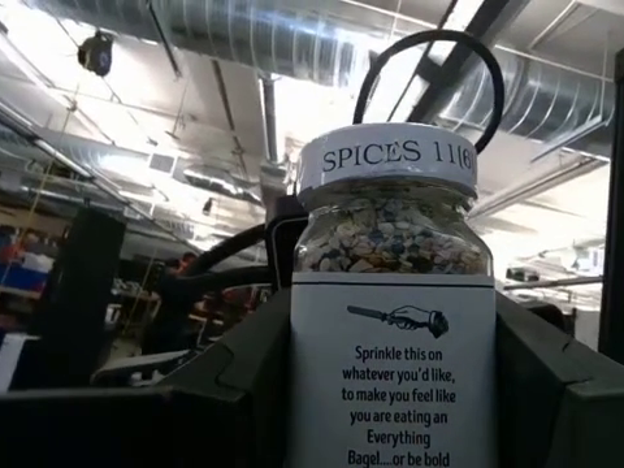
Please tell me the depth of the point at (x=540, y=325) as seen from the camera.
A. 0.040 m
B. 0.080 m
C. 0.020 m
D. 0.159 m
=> B
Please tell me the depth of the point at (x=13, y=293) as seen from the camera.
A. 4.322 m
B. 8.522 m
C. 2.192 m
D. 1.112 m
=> A
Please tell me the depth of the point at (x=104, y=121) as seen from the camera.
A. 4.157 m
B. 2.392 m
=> A
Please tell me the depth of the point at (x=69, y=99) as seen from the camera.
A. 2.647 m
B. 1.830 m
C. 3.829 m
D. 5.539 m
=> C
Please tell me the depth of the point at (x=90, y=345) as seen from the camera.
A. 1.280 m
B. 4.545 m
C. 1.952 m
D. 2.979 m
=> D
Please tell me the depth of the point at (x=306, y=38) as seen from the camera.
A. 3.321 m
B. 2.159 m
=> B
